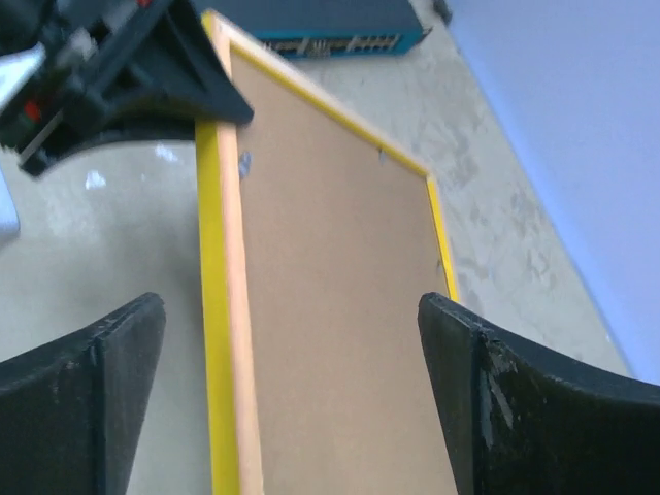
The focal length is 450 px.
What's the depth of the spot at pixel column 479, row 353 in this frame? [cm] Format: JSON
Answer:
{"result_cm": 9.8}
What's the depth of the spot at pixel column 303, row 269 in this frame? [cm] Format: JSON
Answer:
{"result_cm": 28.5}
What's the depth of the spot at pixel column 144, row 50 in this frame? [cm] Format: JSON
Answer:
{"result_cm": 20.6}
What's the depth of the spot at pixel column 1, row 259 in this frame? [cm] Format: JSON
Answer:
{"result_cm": 33.6}
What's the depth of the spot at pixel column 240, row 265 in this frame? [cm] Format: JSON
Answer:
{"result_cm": 23.3}
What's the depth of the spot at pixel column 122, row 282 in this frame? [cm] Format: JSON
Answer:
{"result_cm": 36.9}
